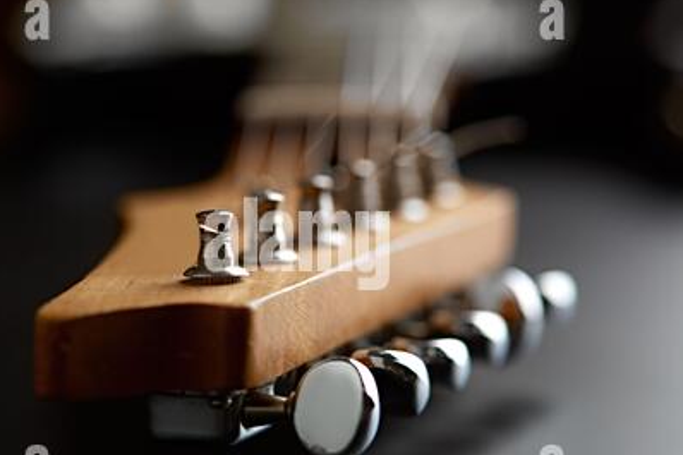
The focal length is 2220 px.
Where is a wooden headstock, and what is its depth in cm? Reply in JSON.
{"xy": [249, 313], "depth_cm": 40.6}
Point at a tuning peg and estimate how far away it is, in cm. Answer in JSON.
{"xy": [325, 409], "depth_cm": 40.5}
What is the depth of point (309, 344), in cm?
43.2
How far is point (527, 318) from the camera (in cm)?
49.5
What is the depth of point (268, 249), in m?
0.446
